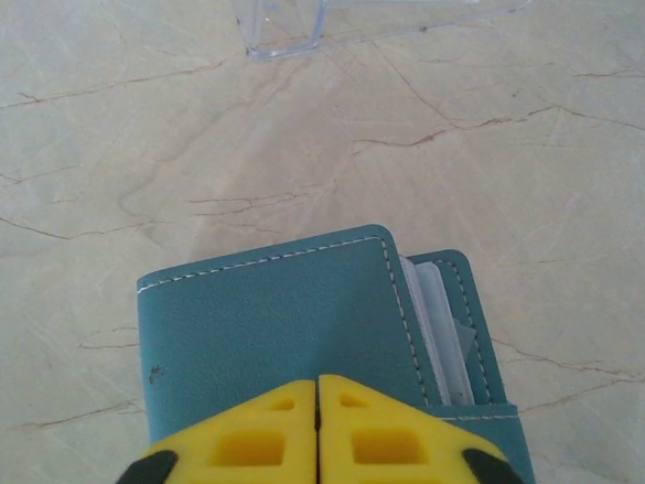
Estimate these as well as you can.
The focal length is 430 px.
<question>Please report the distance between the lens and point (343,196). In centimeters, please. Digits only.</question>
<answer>12.1</answer>
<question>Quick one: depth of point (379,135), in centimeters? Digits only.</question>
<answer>12.8</answer>
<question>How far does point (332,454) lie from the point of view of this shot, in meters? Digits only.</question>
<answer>0.063</answer>
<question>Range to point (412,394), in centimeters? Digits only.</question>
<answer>9.0</answer>
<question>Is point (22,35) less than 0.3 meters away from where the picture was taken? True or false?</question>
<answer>True</answer>
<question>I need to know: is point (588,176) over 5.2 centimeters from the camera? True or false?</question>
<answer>True</answer>
